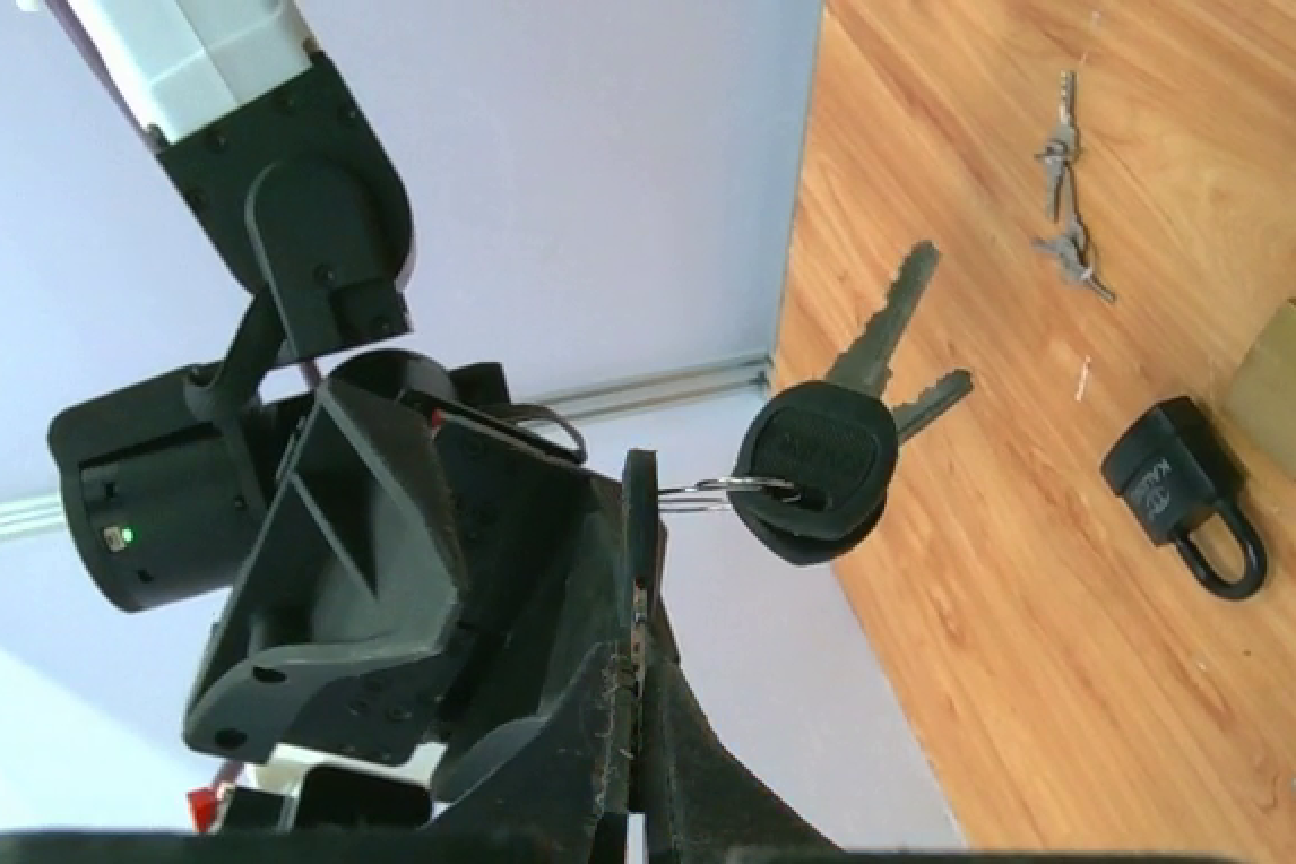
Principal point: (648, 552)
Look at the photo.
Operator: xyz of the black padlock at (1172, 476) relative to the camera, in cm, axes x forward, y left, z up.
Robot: (43.1, -23.3, 3.4)
